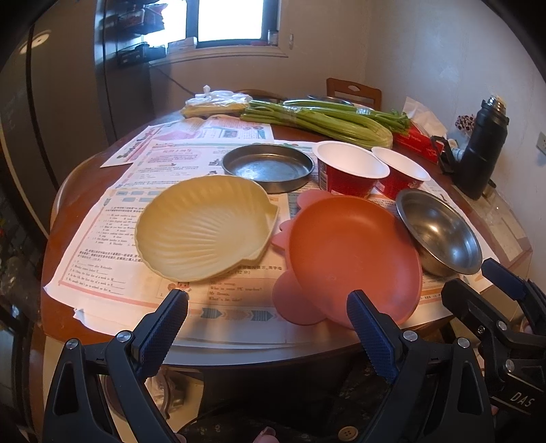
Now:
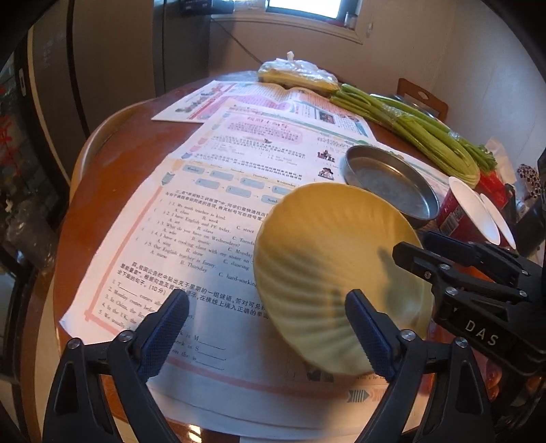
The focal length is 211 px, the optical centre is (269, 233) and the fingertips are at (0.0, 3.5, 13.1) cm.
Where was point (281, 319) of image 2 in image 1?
[150, 261]
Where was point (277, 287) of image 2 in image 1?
[148, 245]
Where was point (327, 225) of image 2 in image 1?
[185, 205]
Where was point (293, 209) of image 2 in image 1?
[159, 203]
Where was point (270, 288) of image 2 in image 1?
[142, 247]
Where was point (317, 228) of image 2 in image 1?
[177, 209]
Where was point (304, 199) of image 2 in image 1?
[166, 195]
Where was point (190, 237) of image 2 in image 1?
[116, 229]
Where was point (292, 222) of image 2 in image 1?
[158, 210]
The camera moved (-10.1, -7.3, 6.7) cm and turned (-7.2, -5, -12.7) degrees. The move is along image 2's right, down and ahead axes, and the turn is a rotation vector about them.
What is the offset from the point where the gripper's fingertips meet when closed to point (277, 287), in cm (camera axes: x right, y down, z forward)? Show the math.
In image 1: (148, 245)
Lens distortion: too large to triangulate
Depth by eye: about 12.4 cm
Right of the camera = (x - centre x) * depth / focal length = (277 - 269) * 12.4 / 211 = 0.5 cm
Down from the camera = (y - centre y) * depth / focal length = (287 - 233) * 12.4 / 211 = 3.2 cm
From the fingertips = (right, down, depth) - fingertips = (0.5, 3.2, 12.4) - (0.0, 3.5, 13.1) = (0.5, -0.3, -0.7) cm
Would the fingertips close on that exact spot? yes
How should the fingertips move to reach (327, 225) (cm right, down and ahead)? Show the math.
In image 1: (185, 205)
Lens distortion: small
Corrected for the turn = (185, 205) rotated by (7.2, 5, 12.7) degrees = (214, 163)
Shift in x = 214 - 327 = -113 px
Pixels from centre = 214 - 269 = -55 px
Depth = (focal length * move right - pixels from centre * move ahead) / shift = (211 * (-10.1) - (-55) * 6.7) / (-113) = (-2131.1 - (-368.5)) / (-113) = -1762.6 / (-113) = 15.6 cm
Right of the camera = (x - centre x) * depth / focal length = (327 - 269) * 15.6 / 211 = 4.3 cm
Down from the camera = (y - centre y) * depth / focal length = (225 - 233) * 15.6 / 211 = -0.6 cm
From the fingertips = (right, down, depth) - fingertips = (4.3, -0.6, 15.6) - (0.0, 3.5, 13.1) = (4.3, -4.1, 2.5) cm
Would the fingertips close on that exact spot? no
